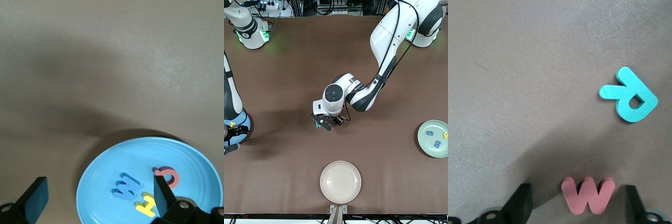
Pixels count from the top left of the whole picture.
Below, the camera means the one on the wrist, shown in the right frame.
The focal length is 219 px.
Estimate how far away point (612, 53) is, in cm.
14.4
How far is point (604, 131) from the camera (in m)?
0.150
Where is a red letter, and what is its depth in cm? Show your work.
Position in the image: (587, 194)
Opposite edges: (563, 195), (611, 195)
Size in the image = 611 - 563 = 48 px
True size ~ 3.2 cm
Distance = focal length * true size / size in the image = 219 * 3.2 / 48 = 14.6 cm
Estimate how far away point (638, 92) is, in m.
0.140
